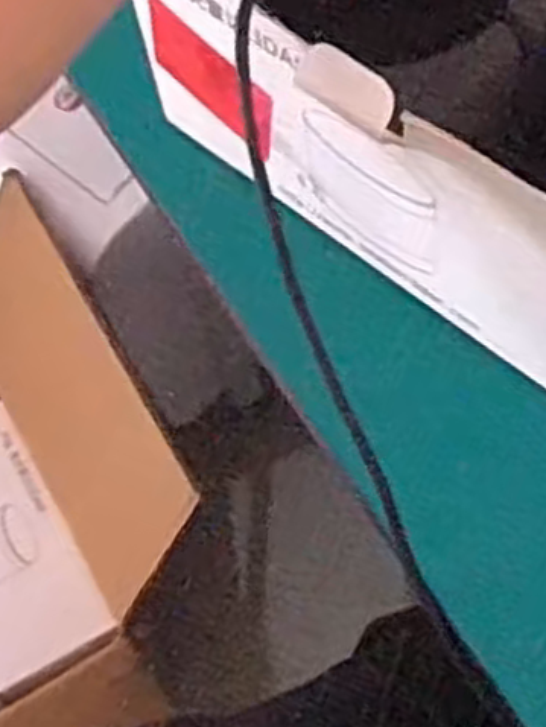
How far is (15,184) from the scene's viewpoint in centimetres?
93.7

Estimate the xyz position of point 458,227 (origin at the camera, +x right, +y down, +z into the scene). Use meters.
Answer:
(0.070, -0.050, 0.388)

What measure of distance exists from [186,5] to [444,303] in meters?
0.16

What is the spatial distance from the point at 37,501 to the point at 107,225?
276 mm

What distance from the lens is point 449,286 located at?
43.1 cm

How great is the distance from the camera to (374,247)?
453 mm

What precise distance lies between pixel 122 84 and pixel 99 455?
23.03 inches

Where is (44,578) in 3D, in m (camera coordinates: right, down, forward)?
(-0.211, 0.201, 0.962)

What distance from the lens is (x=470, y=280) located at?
41.5cm

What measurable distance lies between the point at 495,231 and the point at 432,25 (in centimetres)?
8.4

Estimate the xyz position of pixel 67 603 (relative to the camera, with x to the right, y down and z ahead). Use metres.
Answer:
(-0.191, 0.225, 0.964)

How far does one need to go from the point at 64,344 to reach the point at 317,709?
1.639 feet

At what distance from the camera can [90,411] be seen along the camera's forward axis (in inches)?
40.65

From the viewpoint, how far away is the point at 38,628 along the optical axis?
0.95 meters

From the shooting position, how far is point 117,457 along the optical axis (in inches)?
41.00

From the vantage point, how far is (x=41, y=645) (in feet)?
3.11

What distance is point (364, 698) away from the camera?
0.63 m
